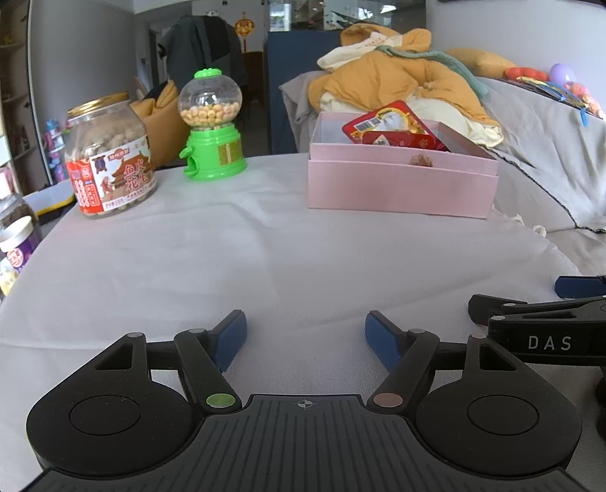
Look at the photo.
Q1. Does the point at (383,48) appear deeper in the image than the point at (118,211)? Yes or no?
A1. Yes.

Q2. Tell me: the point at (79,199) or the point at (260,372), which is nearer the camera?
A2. point at (260,372)

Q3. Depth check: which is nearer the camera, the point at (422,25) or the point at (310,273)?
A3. point at (310,273)

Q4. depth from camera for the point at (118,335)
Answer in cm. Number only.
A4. 14.9

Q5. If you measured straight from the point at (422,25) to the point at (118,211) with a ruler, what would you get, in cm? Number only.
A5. 191.7

